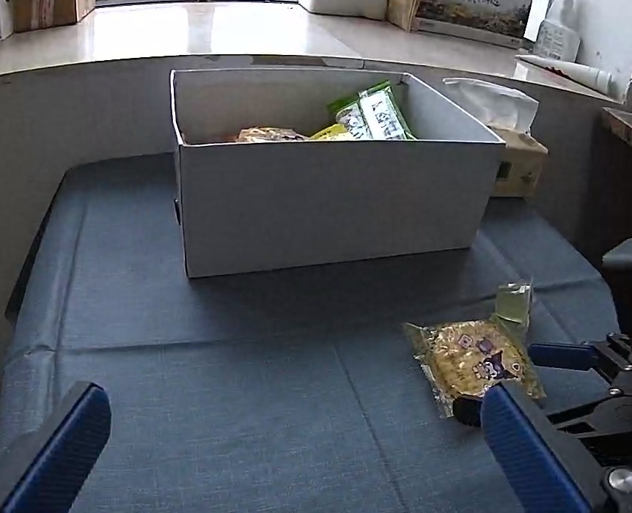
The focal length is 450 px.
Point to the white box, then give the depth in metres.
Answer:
(331, 201), 0.363 metres

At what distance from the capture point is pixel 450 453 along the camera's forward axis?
26.8 centimetres

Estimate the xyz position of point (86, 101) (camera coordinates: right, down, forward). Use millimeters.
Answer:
(-271, -184, 463)

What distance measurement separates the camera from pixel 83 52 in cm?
47.5

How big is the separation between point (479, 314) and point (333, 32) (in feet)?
1.691

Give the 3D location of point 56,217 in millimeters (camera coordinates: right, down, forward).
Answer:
(-271, -41, 416)

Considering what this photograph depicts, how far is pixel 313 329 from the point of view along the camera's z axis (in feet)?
1.124

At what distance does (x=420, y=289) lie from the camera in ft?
1.288

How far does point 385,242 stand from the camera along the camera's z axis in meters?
0.413

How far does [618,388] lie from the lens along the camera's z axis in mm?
215

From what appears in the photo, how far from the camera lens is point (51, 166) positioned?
19.51 inches

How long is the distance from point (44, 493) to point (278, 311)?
0.286 m

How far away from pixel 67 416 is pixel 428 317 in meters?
0.318

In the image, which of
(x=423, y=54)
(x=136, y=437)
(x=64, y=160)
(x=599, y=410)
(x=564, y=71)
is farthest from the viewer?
(x=564, y=71)

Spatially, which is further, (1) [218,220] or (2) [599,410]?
(1) [218,220]

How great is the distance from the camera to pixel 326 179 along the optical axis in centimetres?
34.8

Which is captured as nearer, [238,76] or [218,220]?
[218,220]

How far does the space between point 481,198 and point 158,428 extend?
34.5 centimetres

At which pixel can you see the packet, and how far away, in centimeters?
(477, 355), 31.4 centimeters
